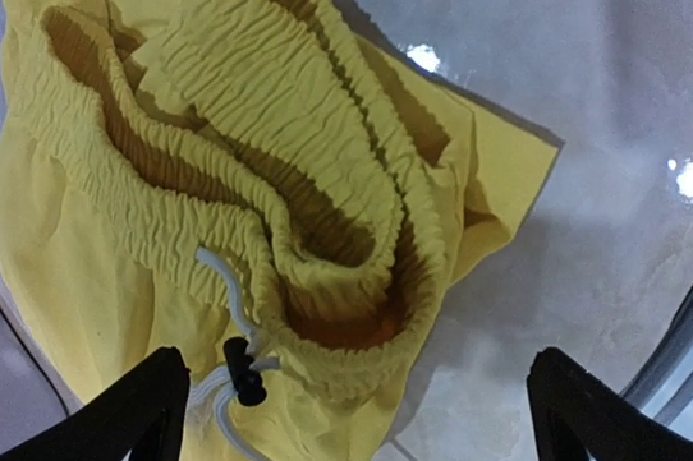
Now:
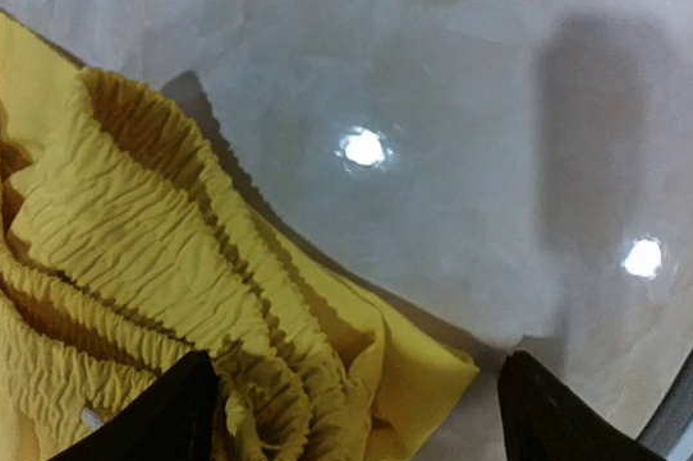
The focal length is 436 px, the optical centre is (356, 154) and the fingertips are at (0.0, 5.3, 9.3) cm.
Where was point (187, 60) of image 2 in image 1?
out of view
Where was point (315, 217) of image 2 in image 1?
[446, 51]
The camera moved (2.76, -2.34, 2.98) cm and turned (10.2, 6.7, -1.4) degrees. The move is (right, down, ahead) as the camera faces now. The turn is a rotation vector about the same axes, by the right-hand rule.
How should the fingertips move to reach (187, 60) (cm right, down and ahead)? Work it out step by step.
Match in image 1: out of view, so can't triangulate
Estimated depth ≈ 11.6 cm
Right of the camera ≈ -4.8 cm
Down from the camera ≈ -2.7 cm
From the fingertips = (right, down, depth) − fingertips = (-4.8, -2.7, 11.6) − (0.0, 5.3, 9.3) = (-4.8, -8.0, 2.3) cm
Would the fingertips close on that exact spot? no
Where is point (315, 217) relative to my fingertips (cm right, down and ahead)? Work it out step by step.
Match in image 1: (446, 51)
Lens distortion: small
Without the rotation = (446, 51) rotated by (-10.2, -6.7, 1.4) degrees = (394, 133)
Parallax in y = 133 − 217 = -84 px
Pixels from centre = 133 − 154 = -21 px
Depth = (focal length × move down − pixels from centre × move ahead) ÷ parallax = (436 × (-2.34) − (-21) × 2.98) ÷ (-84) = (-1020.24 − (-62.58)) ÷ (-84) = -957.66 ÷ (-84) = 11.4 cm
Right of the camera = (x − centre x) × depth ÷ focal length = (315 − 356) × 11.4 ÷ 436 = -1.1 cm
Down from the camera = (y − centre y) × depth ÷ focal length = (217 − 154) × 11.4 ÷ 436 = 1.6 cm
From the fingertips = (right, down, depth) − fingertips = (-1.1, 1.6, 11.4) − (0.0, 5.3, 9.3) = (-1.1, -3.7, 2.1) cm
Would the fingertips close on that exact spot? no
